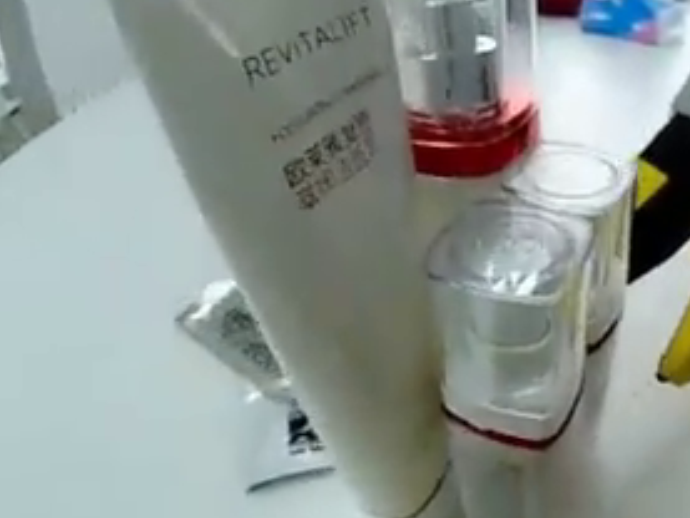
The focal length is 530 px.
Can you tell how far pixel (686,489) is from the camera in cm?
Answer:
15 centimeters
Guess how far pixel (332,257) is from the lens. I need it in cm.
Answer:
9 centimeters
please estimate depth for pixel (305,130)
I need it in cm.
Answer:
8 centimeters
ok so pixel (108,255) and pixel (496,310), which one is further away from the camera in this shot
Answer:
pixel (108,255)
